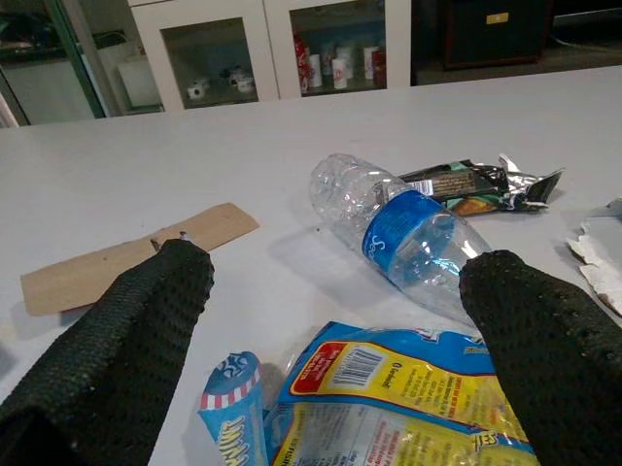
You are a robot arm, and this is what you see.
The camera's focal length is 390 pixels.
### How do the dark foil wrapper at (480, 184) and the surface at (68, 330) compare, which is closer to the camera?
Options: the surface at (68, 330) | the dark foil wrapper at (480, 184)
the surface at (68, 330)

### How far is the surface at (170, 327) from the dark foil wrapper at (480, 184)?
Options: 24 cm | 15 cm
24 cm

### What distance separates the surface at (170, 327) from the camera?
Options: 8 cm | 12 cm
8 cm

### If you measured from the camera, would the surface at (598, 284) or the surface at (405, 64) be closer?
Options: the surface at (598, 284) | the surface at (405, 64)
the surface at (598, 284)

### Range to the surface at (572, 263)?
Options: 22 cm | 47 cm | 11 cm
22 cm

